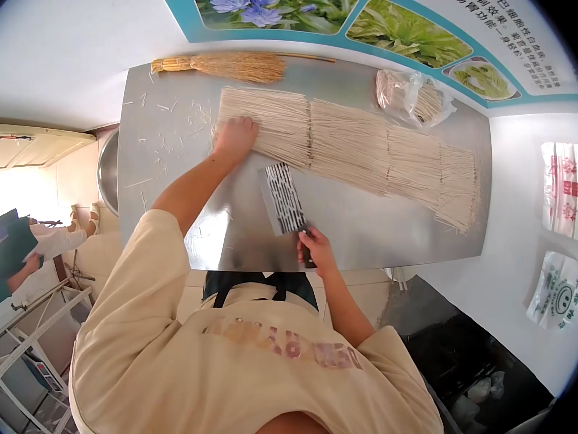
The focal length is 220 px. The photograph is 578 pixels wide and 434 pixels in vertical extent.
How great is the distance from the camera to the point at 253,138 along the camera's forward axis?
0.520 m

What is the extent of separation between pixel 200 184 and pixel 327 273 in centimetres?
36.2

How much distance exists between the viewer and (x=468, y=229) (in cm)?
77.0

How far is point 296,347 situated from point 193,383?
170 millimetres

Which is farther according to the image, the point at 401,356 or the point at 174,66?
the point at 174,66

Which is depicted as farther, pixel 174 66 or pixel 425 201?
pixel 425 201

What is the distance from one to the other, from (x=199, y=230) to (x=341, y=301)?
0.447 m

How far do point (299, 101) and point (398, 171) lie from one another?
381mm

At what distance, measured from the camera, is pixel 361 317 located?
1.520 feet

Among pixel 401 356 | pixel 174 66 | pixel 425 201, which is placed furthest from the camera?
pixel 425 201

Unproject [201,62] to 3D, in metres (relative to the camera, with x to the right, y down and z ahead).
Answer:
(-0.242, -0.452, 0.493)

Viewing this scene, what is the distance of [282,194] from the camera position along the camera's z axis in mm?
611

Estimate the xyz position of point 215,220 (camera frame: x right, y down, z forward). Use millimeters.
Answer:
(-217, 10, 633)

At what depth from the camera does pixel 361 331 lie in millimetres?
439

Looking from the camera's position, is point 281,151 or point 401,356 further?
point 281,151

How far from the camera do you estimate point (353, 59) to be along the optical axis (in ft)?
1.793

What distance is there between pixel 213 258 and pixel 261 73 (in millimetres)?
570

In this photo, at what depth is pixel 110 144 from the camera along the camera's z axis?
102.7 cm

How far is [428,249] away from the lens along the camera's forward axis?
1.221 metres

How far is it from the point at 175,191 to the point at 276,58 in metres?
0.477

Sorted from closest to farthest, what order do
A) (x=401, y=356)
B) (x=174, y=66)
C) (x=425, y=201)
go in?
(x=401, y=356) → (x=174, y=66) → (x=425, y=201)

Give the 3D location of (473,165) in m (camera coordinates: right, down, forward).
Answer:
(0.820, -0.224, 0.704)

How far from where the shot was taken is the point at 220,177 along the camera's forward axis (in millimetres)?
449
